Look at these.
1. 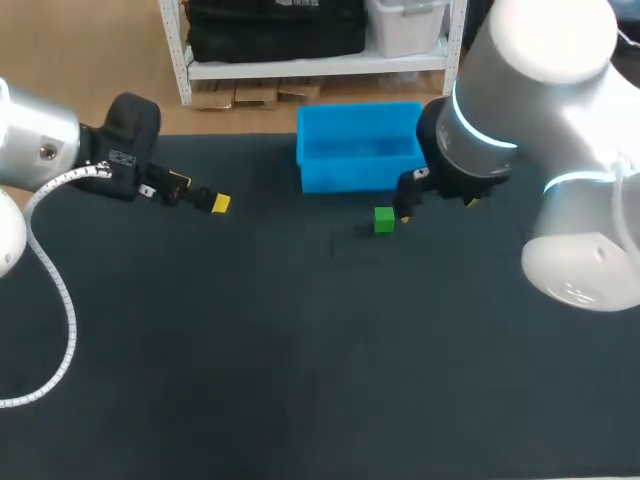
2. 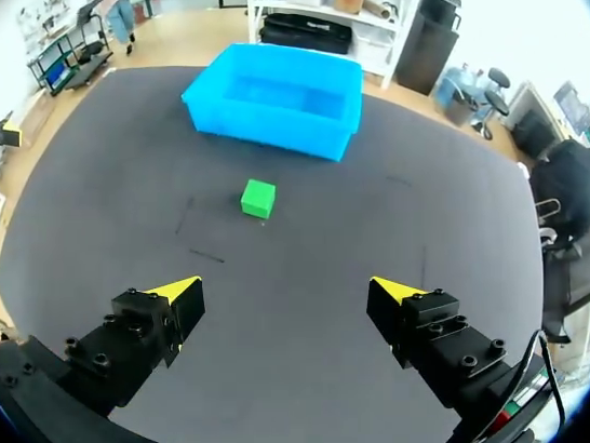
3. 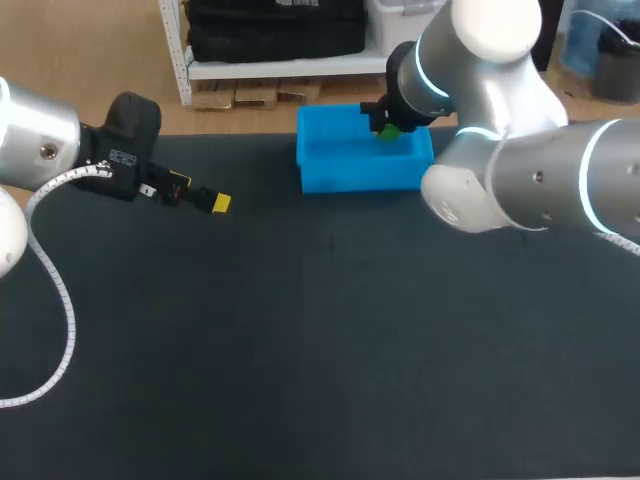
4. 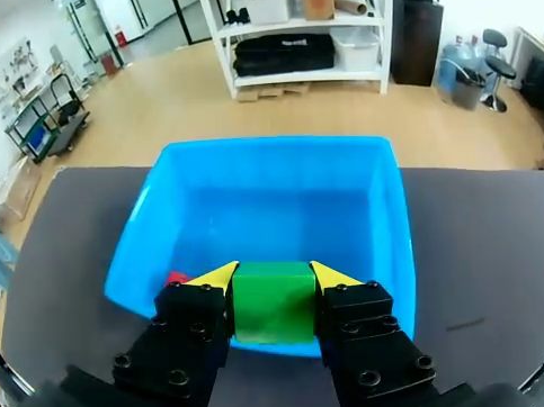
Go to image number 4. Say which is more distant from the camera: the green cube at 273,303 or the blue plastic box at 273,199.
blue plastic box
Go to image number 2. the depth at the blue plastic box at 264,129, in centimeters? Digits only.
27.1
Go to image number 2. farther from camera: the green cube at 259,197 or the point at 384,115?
point at 384,115
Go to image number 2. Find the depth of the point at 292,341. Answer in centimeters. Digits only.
21.4
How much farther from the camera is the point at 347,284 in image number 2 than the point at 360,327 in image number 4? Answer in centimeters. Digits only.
17.2
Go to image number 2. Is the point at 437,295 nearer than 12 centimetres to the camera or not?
yep
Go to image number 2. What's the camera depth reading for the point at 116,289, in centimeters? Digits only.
21.3
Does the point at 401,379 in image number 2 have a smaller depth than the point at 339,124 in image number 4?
yep
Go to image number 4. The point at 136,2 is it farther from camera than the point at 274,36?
yep
